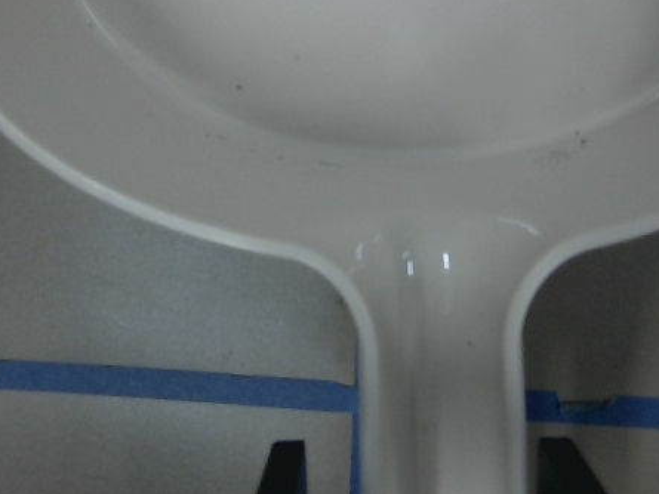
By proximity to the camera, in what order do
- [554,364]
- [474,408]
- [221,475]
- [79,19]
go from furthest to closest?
[221,475] > [554,364] > [79,19] > [474,408]

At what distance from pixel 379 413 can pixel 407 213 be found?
4.0 centimetres

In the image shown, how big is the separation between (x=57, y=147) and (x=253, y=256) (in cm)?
7.4

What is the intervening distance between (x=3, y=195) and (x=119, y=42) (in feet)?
0.198

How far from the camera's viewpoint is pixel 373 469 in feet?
0.432

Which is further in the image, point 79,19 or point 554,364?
point 554,364

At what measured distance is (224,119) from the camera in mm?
183

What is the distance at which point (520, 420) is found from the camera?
137mm

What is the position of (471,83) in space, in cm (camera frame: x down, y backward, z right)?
(-4.2, -17.6, 3.7)

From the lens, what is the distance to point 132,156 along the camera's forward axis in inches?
5.63

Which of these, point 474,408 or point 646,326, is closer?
point 474,408

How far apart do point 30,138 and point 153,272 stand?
0.078 meters

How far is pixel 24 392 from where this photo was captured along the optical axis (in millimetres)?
217

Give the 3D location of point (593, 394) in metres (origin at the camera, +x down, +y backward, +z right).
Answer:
(0.043, -0.195, 0.076)

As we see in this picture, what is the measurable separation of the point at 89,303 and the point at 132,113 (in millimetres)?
71

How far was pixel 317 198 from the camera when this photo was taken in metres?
0.146

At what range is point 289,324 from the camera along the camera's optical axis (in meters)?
0.201

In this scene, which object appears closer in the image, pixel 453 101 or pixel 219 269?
pixel 453 101

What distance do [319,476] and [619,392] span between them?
9.3cm

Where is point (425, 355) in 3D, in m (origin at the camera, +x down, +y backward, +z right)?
(0.021, -0.131, 0.018)

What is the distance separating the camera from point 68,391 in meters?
0.215

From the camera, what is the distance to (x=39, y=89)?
14.3 centimetres

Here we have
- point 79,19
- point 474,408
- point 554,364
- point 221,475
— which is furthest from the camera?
point 221,475
